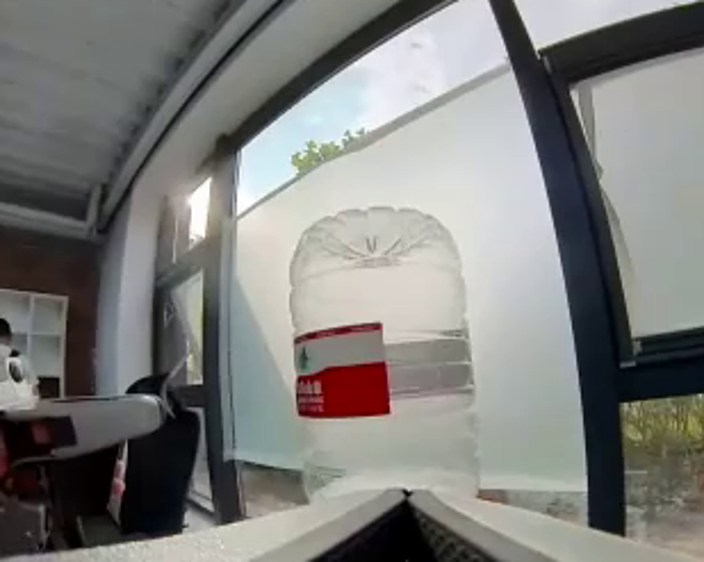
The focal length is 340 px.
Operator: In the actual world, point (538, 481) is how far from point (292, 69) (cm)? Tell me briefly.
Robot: Roughly 194.2 cm in a straight line.
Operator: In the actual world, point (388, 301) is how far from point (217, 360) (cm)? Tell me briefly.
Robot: Roughly 155.7 cm in a straight line.
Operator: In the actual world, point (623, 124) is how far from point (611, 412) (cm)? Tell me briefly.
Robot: Roughly 69.9 cm in a straight line.
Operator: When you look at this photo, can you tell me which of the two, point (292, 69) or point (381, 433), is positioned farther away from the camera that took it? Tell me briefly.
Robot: I'd go with point (292, 69).
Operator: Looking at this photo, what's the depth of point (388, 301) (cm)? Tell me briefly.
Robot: 37.6 cm, roughly.
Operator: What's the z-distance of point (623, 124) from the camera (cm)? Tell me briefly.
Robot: It's about 66.6 cm away.
